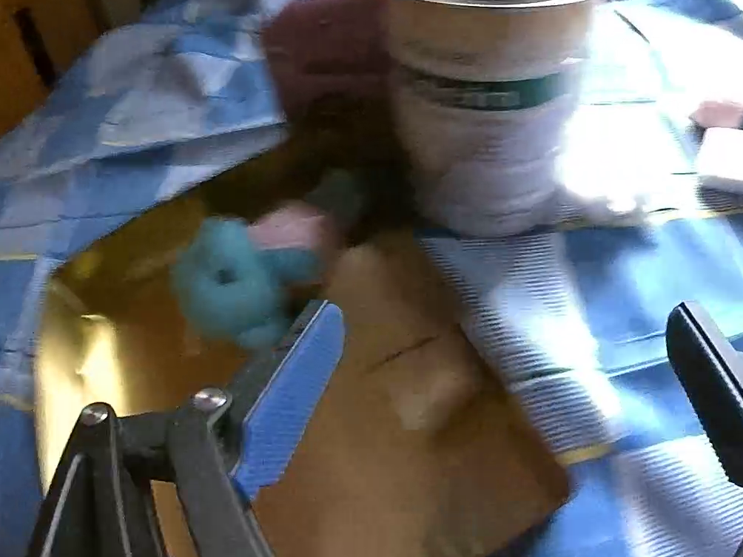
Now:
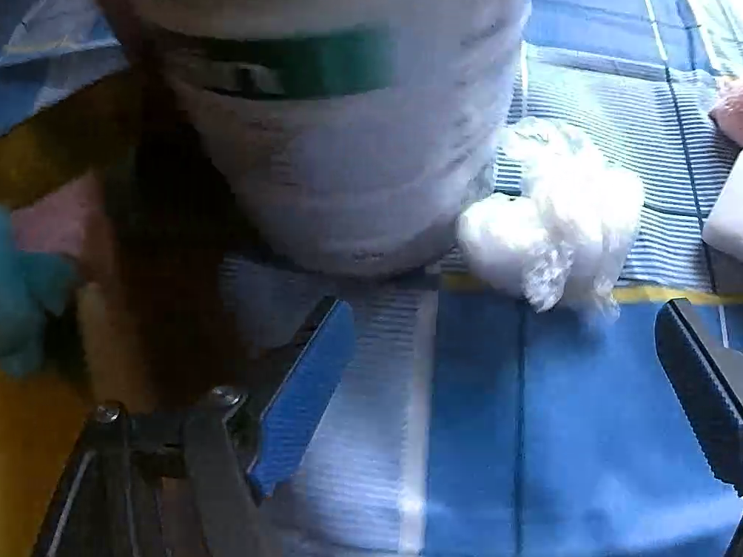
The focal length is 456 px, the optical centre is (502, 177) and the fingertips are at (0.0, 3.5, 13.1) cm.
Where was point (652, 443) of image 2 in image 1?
[705, 293]
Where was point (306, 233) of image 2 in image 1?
[499, 192]
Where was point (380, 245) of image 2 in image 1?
[533, 200]
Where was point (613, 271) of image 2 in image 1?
[652, 206]
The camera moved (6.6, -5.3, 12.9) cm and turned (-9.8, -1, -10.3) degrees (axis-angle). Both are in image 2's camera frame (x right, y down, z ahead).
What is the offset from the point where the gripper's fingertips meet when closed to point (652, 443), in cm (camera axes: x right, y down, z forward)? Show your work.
Same point in image 1: (705, 293)
Lens distortion: too large to triangulate
Depth ≈ 14.6 cm
Right of the camera ≈ 5.7 cm
Down from the camera ≈ 10.2 cm
From the fingertips = (right, down, depth) - fingertips = (5.7, 10.2, 14.6) - (0.0, 3.5, 13.1) = (5.7, 6.7, 1.5) cm
If I closed now, would that point be between the fingertips? no
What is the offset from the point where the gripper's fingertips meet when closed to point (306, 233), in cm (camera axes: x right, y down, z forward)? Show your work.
Same point in image 1: (499, 192)
Lens distortion: too large to triangulate
Depth ≈ 13.6 cm
Right of the camera ≈ -6.3 cm
Down from the camera ≈ 1.8 cm
From the fingertips = (right, down, depth) - fingertips = (-6.3, 1.8, 13.6) - (0.0, 3.5, 13.1) = (-6.3, -1.7, 0.5) cm
If I closed now, would that point be between the fingertips? no
